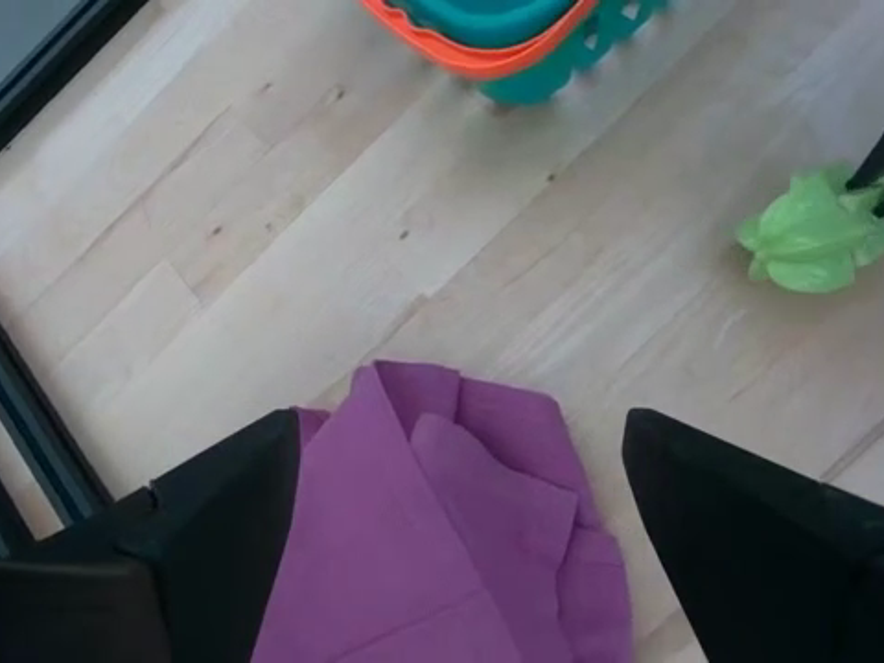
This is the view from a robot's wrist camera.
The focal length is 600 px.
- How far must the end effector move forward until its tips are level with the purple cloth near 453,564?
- 8.9 cm
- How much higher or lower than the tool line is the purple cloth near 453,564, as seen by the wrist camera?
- 10.5 cm down
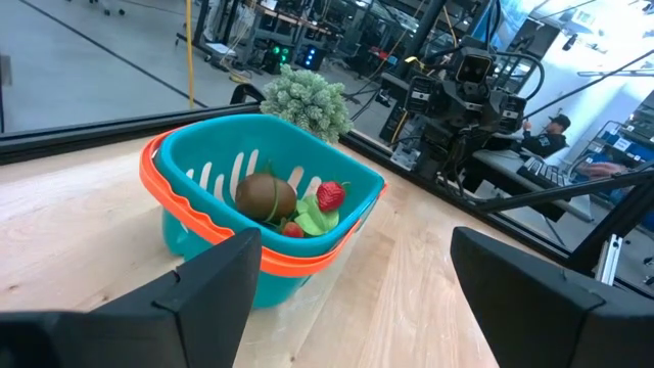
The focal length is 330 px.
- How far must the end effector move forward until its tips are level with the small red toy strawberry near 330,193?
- 23.8 cm
